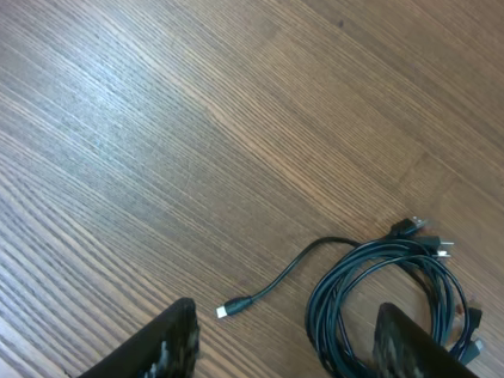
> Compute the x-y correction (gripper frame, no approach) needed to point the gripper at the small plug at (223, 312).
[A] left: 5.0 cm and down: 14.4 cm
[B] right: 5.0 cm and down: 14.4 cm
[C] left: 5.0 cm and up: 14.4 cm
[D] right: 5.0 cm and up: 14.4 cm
A
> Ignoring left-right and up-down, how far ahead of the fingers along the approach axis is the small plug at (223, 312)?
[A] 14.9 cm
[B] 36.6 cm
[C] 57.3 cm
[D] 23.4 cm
A
